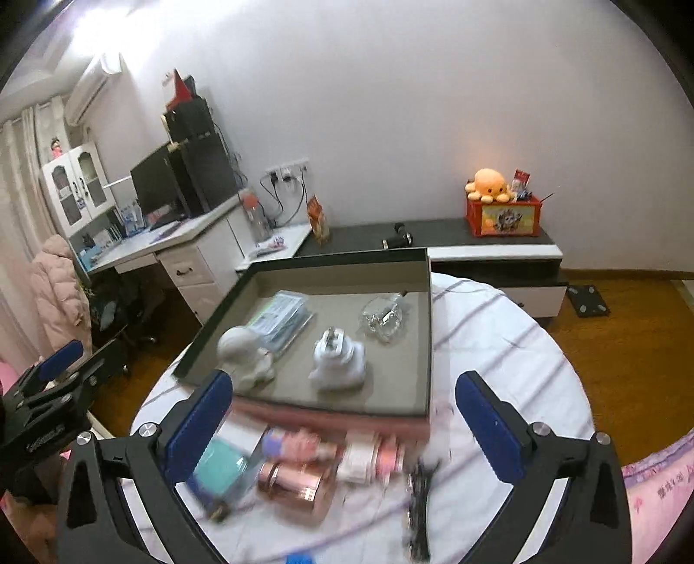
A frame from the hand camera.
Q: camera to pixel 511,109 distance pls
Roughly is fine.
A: roughly 79 cm
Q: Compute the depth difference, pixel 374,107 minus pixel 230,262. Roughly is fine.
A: roughly -23 cm
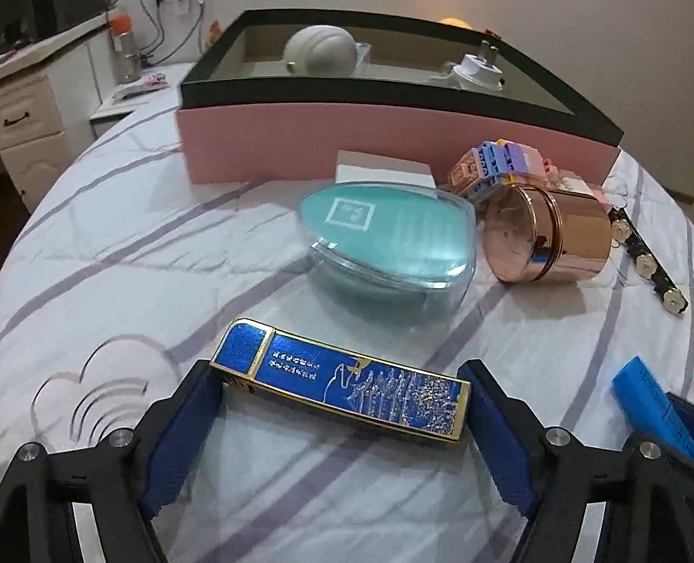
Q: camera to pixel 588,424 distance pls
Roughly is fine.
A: roughly 11 cm
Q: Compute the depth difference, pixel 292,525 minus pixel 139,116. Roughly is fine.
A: roughly -14 cm
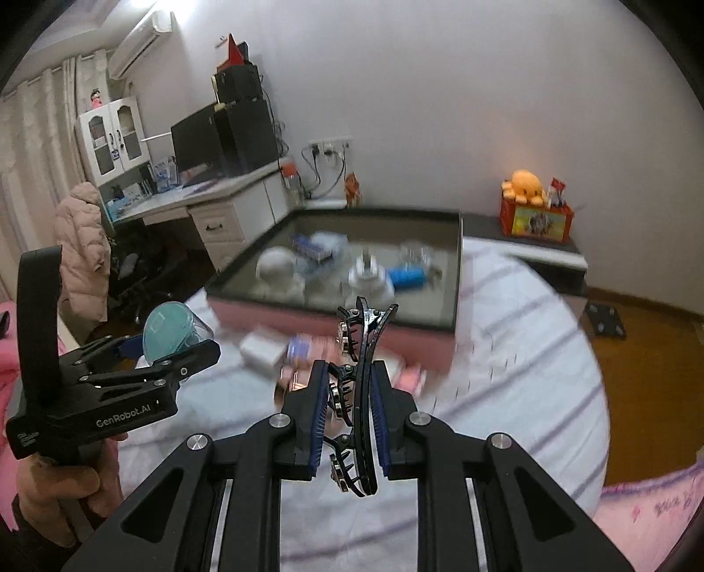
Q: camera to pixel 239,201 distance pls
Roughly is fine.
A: roughly 107 cm
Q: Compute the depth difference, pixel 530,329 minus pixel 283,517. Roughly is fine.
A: roughly 9 cm
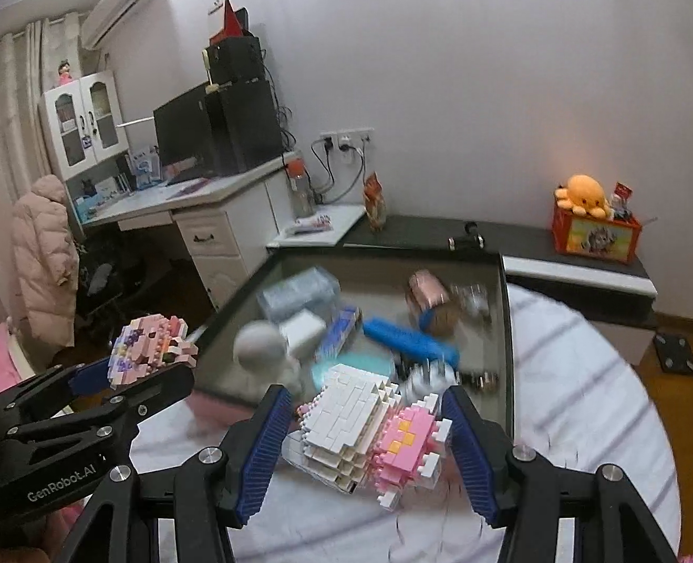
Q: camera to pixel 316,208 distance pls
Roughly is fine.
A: roughly 149 cm
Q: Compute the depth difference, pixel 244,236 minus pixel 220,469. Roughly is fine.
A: roughly 110 cm
